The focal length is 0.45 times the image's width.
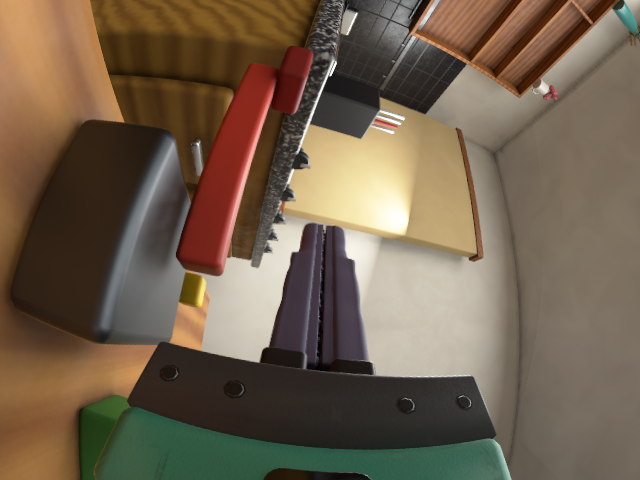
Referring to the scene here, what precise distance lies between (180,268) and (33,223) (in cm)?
8.2

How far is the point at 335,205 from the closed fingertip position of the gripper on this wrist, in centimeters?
137.4

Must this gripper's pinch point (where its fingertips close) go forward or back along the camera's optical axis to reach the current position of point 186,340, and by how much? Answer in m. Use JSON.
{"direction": "forward", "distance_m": 0.224}

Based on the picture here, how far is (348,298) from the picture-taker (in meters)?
0.103

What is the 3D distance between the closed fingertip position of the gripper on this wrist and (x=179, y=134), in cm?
39.6

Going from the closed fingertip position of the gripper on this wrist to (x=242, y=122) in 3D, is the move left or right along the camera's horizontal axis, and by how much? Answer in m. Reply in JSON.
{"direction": "left", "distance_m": 0.041}

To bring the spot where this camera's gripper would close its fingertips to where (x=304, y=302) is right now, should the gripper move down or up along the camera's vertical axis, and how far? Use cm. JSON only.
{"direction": "down", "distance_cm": 2.3}

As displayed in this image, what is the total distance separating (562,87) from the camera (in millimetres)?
1543

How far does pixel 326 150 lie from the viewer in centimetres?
164.4

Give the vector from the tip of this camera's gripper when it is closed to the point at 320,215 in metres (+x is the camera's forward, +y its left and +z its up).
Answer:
(1.317, -0.001, 0.127)

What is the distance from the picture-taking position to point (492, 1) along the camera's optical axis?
109.7 centimetres

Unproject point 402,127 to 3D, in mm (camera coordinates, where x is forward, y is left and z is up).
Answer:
(1929, -608, 829)

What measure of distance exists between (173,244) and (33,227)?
0.208 ft

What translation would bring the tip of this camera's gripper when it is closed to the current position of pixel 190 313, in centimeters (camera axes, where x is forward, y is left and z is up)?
(23.4, 20.3, -11.6)

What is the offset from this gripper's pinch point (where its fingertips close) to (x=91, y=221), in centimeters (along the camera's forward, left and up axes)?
(-10.2, 7.0, 0.4)

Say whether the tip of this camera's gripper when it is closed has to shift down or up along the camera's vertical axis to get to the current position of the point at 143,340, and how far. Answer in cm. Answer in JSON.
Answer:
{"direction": "down", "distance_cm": 4.0}

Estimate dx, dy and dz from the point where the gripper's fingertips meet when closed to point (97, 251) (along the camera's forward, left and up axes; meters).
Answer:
(-0.104, 0.065, -0.005)

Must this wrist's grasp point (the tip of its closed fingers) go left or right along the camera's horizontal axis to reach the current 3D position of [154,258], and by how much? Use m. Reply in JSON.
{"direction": "left", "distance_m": 0.063}

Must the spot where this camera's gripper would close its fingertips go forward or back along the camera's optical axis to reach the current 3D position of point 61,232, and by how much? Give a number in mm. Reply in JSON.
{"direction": "back", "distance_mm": 107}

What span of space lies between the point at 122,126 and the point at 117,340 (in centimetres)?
7.2
